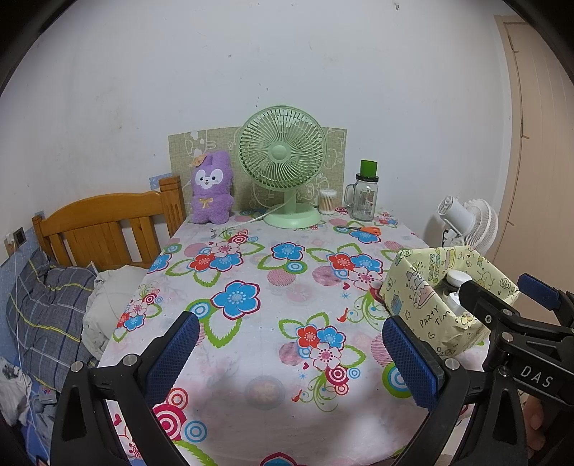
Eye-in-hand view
Query: So how far away from us is the green desk fan seen at column 283, row 169 in this picture?
Result: The green desk fan seen at column 283, row 169 sits about 0.488 metres away.
Query: Distance, the green desk fan seen at column 283, row 169 to the spot at column 400, row 104?
Result: Around 0.558 metres, point to point.
Query: Is the box seen at column 427, row 305 nearer to the point the photo was taken from than the wooden headboard seen at column 108, row 229? Reply YES or NO.
Result: YES
Query: How far is the purple plush seen at column 212, row 186 from me, looking through this camera?
Result: That's 0.595 metres.
Query: Of the spot at column 304, row 356 and the spot at column 134, row 181, which is a longer way from the camera?
Result: The spot at column 134, row 181, I'd say.
Query: Which of these two is further from the camera: the cotton-swab tub seen at column 328, row 201, the spot at column 394, row 410?
Result: My answer is the cotton-swab tub seen at column 328, row 201.
